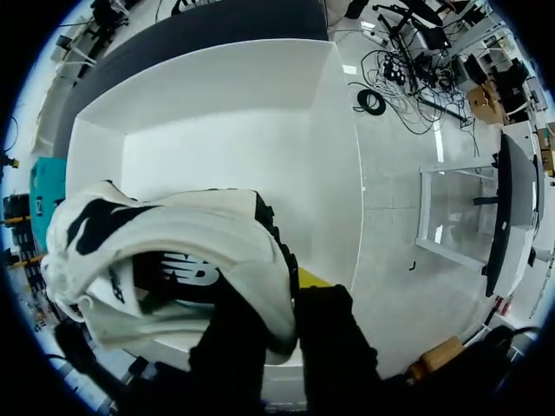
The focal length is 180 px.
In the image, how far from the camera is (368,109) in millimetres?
979

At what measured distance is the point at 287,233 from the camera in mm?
257

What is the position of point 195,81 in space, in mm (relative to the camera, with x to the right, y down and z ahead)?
(-97, -138, 154)

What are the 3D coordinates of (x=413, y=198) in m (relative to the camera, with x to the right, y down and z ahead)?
(0.902, -0.040, 1.020)

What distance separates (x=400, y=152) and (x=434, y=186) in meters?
0.38

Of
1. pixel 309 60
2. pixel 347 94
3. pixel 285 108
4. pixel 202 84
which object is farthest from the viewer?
pixel 285 108

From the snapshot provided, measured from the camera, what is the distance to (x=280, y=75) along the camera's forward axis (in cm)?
16.3

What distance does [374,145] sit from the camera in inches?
39.50

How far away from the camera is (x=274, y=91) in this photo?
198mm

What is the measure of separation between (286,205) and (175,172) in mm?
186

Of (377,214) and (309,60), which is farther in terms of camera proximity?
(377,214)

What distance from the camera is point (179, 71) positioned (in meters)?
0.13

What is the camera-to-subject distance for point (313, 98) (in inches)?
8.39

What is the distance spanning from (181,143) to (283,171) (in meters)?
0.17

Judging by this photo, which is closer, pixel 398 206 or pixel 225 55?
pixel 225 55

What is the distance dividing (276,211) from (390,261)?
1170 millimetres

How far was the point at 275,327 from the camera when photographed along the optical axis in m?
0.07

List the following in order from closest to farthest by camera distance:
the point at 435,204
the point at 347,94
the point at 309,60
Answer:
the point at 347,94 → the point at 309,60 → the point at 435,204

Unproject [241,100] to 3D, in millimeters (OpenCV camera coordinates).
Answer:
(-55, -143, 218)

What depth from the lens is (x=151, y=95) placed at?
15.7cm

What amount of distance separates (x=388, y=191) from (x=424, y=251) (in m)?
0.61

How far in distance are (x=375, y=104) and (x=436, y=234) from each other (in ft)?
3.41

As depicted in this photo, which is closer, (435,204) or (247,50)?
(247,50)
